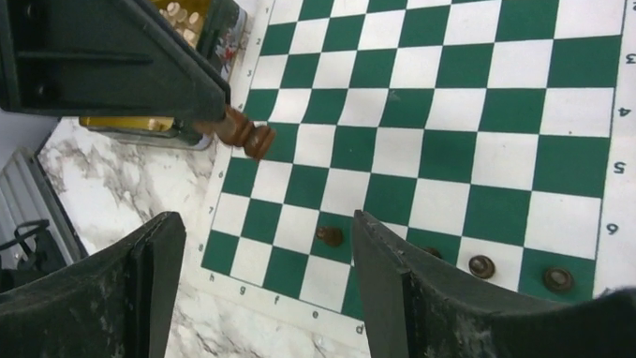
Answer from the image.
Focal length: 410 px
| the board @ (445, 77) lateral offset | 13 centimeters to the right. |
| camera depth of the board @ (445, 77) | 31 centimeters. |
